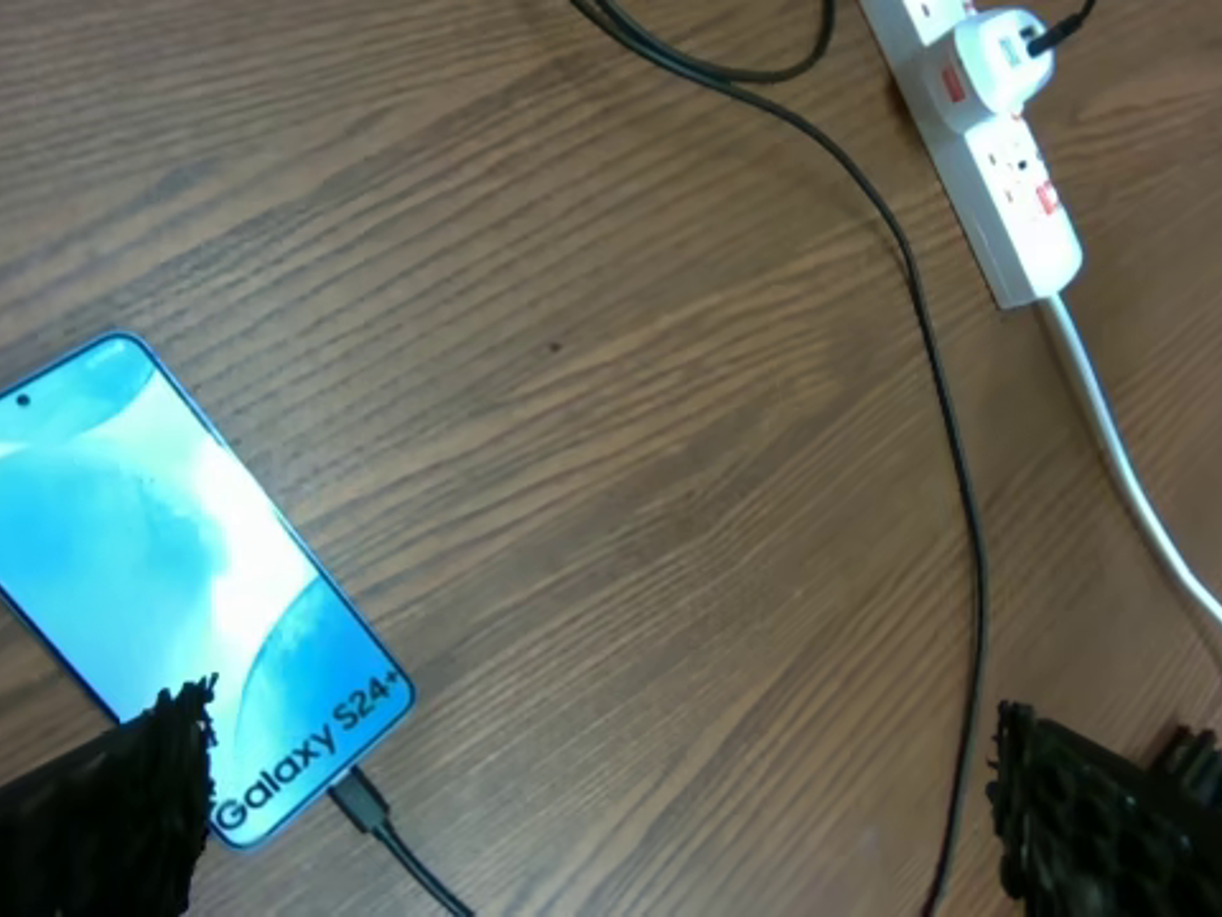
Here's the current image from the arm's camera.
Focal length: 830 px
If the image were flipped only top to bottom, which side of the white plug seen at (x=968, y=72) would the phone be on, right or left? Left
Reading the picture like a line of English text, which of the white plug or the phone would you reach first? The phone
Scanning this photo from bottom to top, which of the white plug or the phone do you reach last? The white plug
